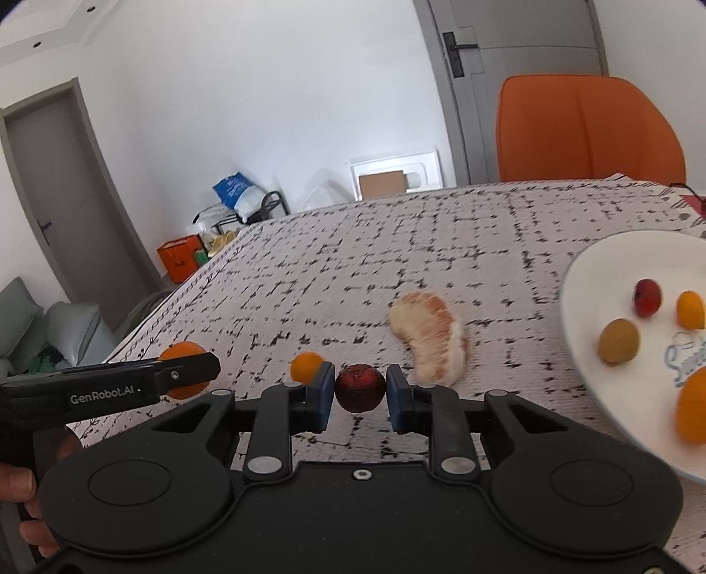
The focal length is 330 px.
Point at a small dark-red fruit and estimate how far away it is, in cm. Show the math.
Position in the image: (360, 387)
Edges: (360, 364), (360, 413)
Apparent size = 413 - 364 = 49 px
Real size ≈ 1.9 cm
Depth = focal length × real size / apparent size = 330 × 1.9 / 49 = 12.8 cm
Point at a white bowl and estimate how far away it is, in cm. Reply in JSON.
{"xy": [587, 283], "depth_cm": 17.0}
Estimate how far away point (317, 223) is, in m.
0.466
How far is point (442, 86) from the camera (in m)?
1.297
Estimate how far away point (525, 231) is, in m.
0.293
